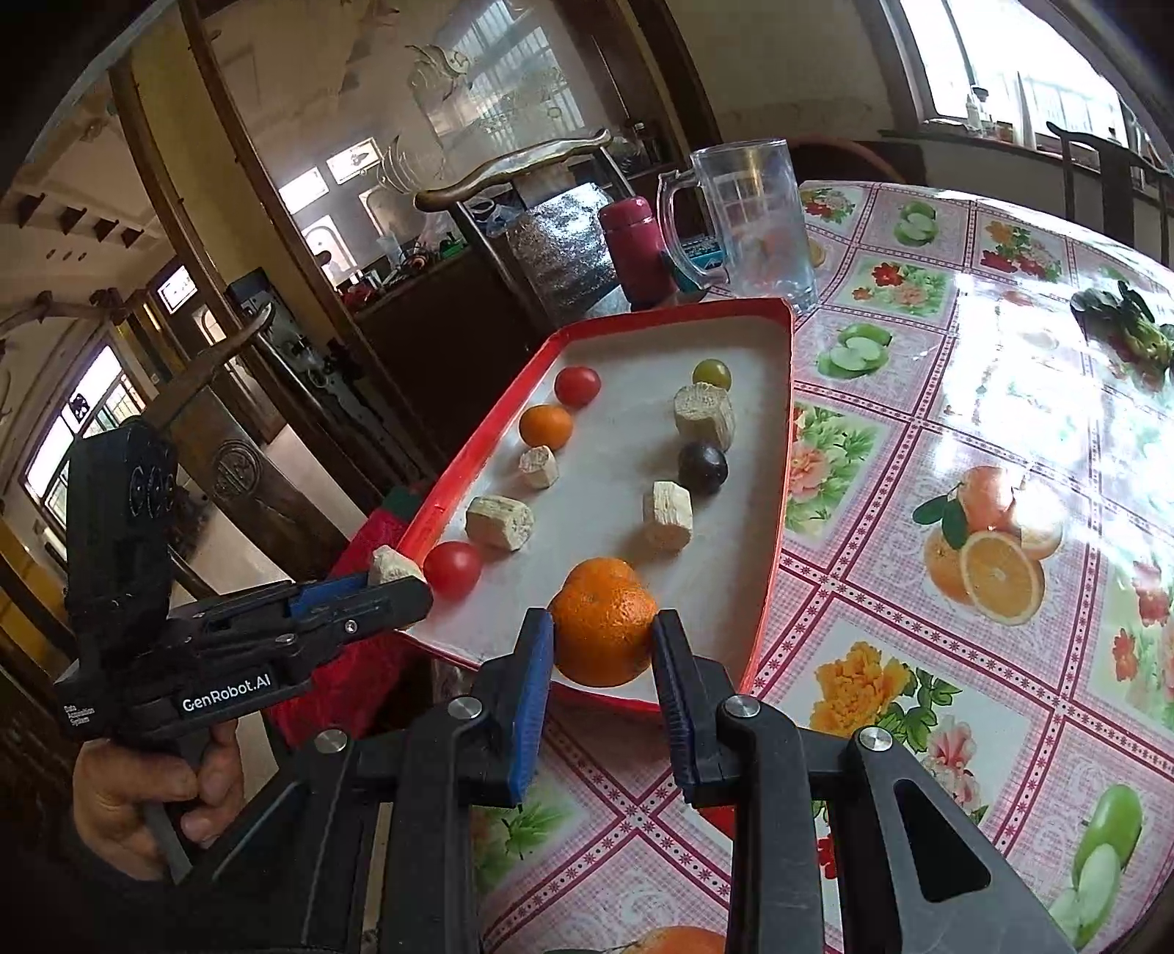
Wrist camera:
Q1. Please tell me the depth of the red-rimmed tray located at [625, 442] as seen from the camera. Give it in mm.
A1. 286

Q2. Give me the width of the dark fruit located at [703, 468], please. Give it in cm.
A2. 2.5

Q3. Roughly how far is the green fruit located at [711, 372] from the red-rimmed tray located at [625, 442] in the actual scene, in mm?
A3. 71

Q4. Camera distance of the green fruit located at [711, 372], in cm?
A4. 27.0

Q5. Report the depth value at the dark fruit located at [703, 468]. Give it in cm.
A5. 22.0

